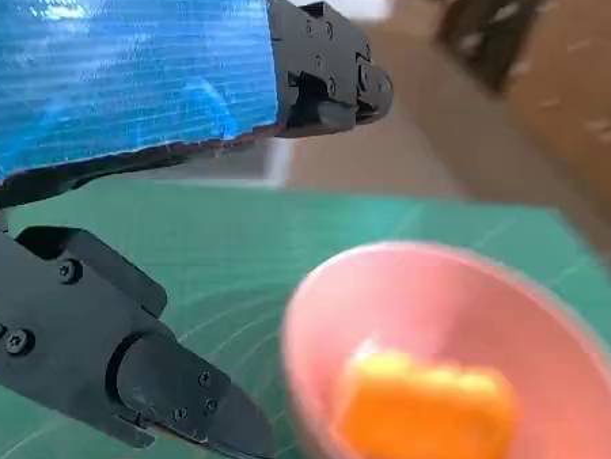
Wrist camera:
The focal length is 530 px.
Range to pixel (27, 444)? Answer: I'd estimate 304 millimeters.
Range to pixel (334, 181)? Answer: I'd estimate 1776 millimeters.
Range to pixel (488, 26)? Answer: I'd estimate 2635 millimeters.
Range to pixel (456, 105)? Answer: I'd estimate 2472 millimeters.
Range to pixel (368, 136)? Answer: I'd estimate 2060 millimeters.
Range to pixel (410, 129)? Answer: I'd estimate 2178 millimeters.
